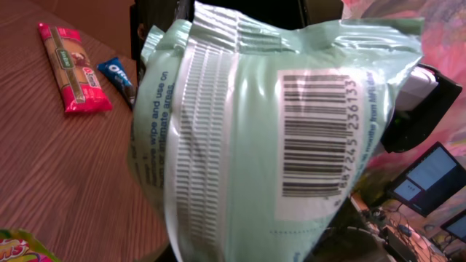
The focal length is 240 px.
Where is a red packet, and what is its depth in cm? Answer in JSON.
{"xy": [84, 97], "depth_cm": 48.1}
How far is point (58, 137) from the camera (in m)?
0.425
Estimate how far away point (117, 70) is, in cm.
63.1
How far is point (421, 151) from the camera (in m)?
1.290
